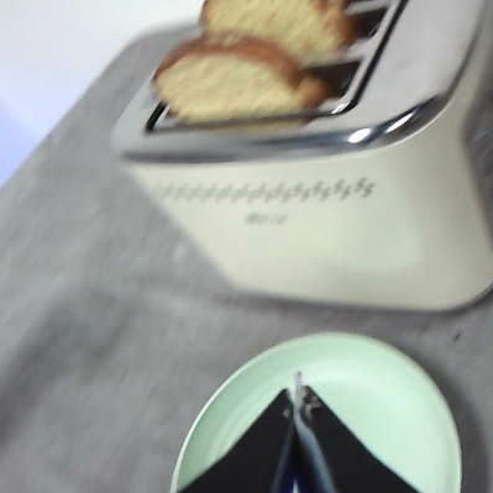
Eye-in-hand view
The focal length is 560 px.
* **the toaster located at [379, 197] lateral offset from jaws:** 0.046 m right
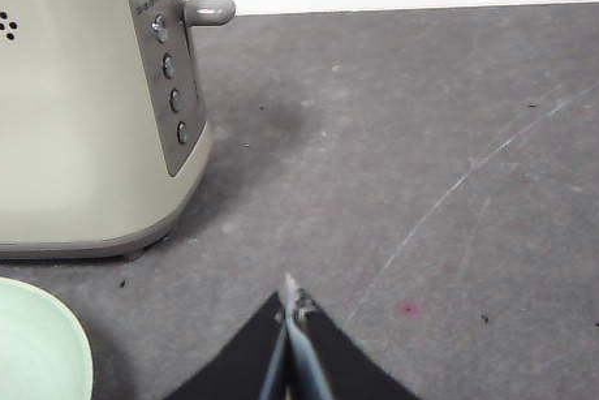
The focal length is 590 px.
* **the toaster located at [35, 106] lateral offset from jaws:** 0.124 m left
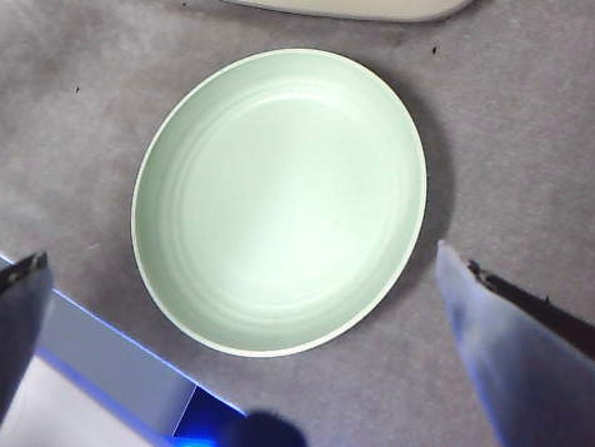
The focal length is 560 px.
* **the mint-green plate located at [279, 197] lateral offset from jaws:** 0.019 m right
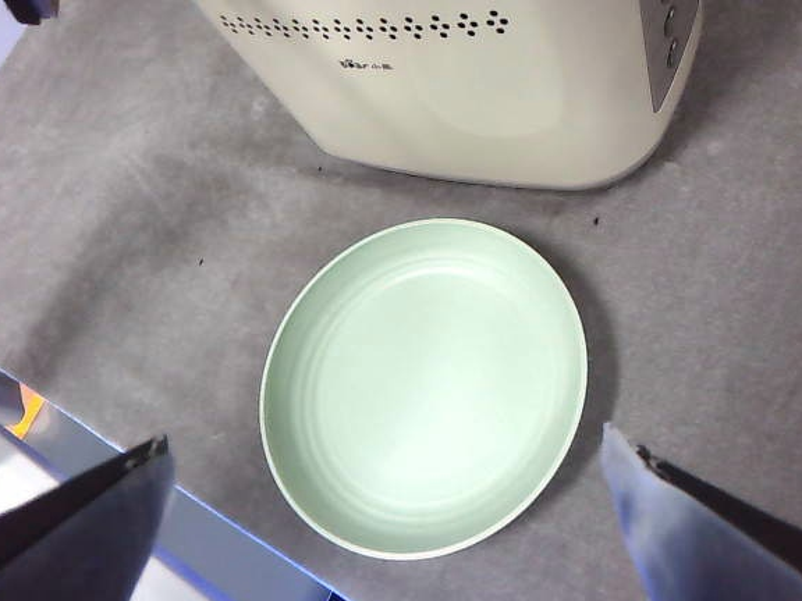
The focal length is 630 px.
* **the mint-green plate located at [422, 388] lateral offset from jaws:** 0.017 m right
